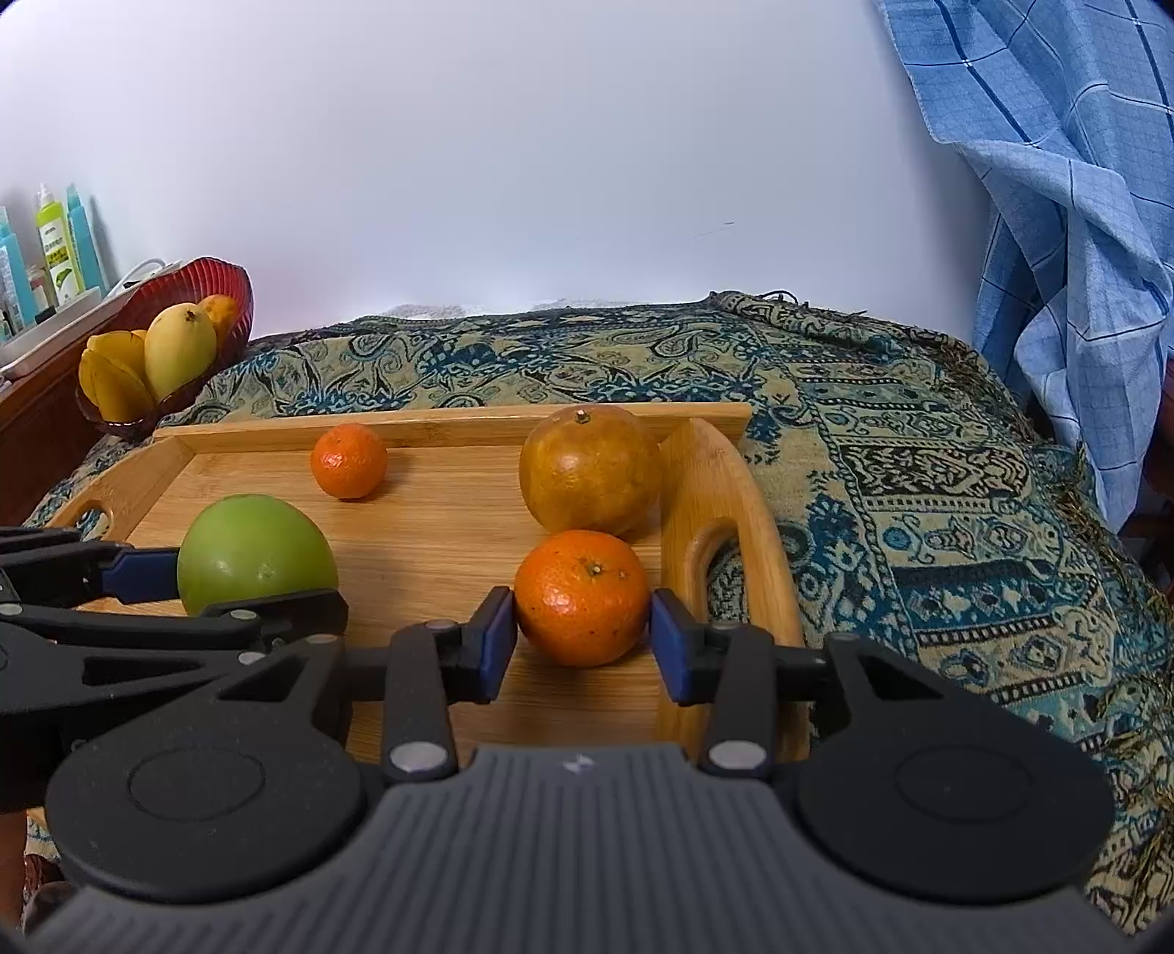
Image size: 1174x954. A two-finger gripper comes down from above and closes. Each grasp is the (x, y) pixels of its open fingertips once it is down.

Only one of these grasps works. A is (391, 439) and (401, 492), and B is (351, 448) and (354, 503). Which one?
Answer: B

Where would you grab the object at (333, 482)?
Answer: [[293, 498], [411, 452]]

